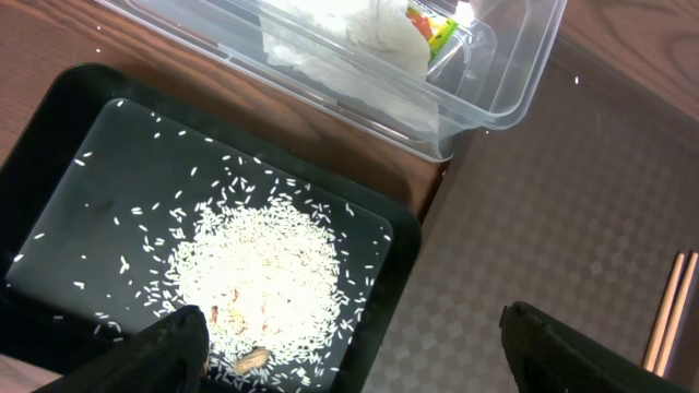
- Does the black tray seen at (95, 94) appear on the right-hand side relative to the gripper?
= Nope.
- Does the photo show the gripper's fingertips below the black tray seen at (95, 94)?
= Yep.
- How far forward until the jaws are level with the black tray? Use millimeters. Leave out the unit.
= 193
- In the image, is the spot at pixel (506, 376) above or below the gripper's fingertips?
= Below.
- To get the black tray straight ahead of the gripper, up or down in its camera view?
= up
